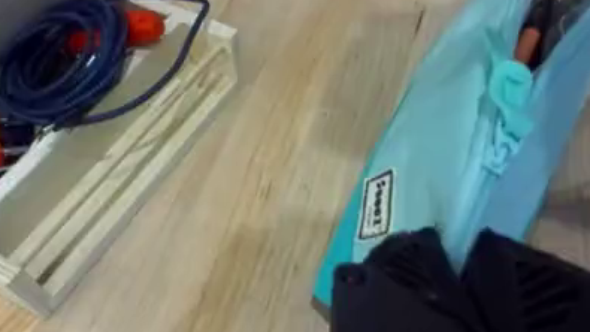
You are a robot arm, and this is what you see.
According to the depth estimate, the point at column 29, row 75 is 31.3 centimeters from the camera.
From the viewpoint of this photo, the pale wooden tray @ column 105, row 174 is 28.5 centimeters away.
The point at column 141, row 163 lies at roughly 30.8 centimeters from the camera.
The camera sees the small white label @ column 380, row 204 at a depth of 23.5 centimeters.
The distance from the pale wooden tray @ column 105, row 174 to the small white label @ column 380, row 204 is 14.4 centimeters.
